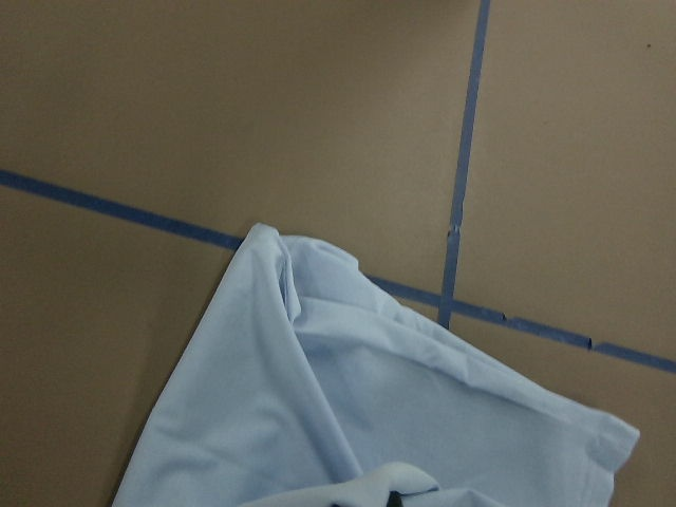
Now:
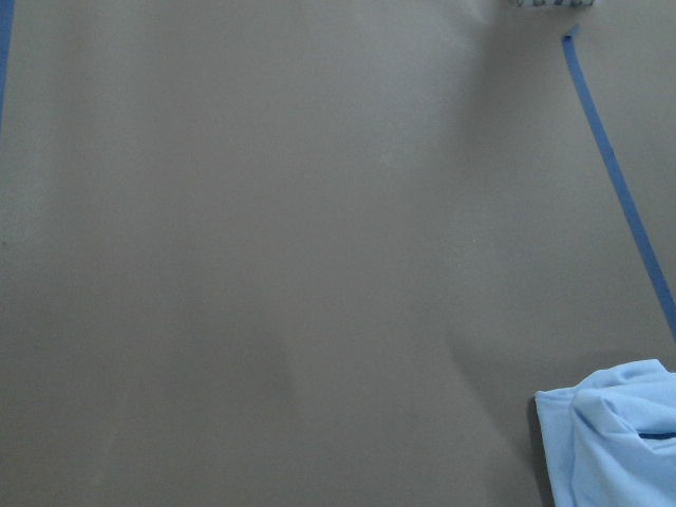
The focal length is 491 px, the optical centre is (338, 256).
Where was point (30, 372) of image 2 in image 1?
out of view
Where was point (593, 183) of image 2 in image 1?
[457, 62]
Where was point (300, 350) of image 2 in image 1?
[193, 62]
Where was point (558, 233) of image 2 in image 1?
[412, 80]
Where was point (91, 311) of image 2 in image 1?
out of view
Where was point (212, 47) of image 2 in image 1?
out of view
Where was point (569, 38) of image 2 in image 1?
out of view
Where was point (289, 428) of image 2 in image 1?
[163, 101]
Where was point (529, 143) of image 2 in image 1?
[425, 18]
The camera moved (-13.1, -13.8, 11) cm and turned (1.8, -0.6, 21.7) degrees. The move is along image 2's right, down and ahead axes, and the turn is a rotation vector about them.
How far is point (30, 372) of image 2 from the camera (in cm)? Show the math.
Same point in image 1: out of view, so can't triangulate
Depth by eye ≈ 25.1 cm
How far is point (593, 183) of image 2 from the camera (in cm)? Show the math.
Same point in image 1: (457, 62)
Lens distortion: small
With the camera's turn undone = (457, 62) rotated by (-1.8, 0.6, -21.7) degrees = (384, 48)
Parallax in x = 384 - 593 = -209 px
Pixels from centre = 384 - 338 = 46 px
Depth = (focal length * move right - pixels from centre * move ahead) / parallax = (491 * (-13.1) - 46 * 11) / (-209) = (-6432.1 - 506) / (-209) = -6938.1 / (-209) = 33.2 cm
